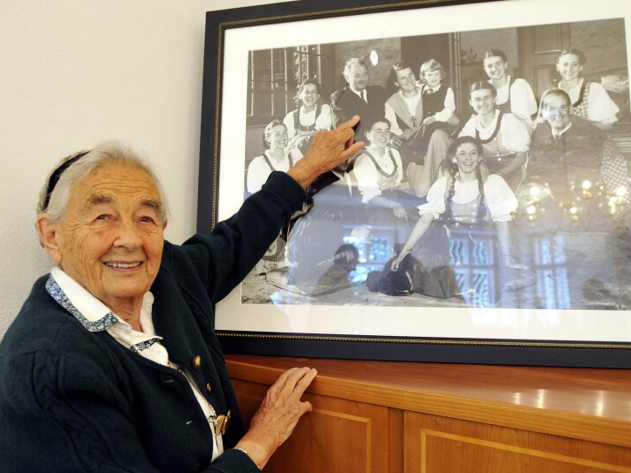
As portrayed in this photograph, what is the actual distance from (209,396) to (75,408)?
334 mm

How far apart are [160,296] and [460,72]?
0.98 m

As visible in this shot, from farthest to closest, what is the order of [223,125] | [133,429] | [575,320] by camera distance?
[223,125], [575,320], [133,429]

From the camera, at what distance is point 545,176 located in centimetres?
123

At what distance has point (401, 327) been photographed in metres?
1.29

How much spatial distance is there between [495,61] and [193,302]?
103cm

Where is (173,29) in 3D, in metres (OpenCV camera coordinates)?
(-0.48, -0.71, 1.63)

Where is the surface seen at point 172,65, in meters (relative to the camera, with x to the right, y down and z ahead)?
(-0.48, -0.57, 1.62)

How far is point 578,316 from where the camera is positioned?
1.18m

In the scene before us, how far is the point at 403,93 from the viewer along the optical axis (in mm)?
1345

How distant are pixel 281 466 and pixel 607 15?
4.72ft

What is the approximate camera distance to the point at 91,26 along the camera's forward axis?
1.40 metres

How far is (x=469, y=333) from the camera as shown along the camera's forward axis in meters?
1.24

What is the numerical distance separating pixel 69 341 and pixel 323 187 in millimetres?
783

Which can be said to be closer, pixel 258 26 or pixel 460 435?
pixel 460 435

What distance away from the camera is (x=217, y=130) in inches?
59.3

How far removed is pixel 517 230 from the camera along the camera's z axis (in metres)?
1.23

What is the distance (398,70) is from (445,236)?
49cm

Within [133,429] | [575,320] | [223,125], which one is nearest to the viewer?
[133,429]

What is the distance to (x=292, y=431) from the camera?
120 centimetres

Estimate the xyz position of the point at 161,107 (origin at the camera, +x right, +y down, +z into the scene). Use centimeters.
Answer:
(-50, -42, 158)

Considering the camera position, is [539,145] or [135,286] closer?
[135,286]

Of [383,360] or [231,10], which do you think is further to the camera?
[231,10]
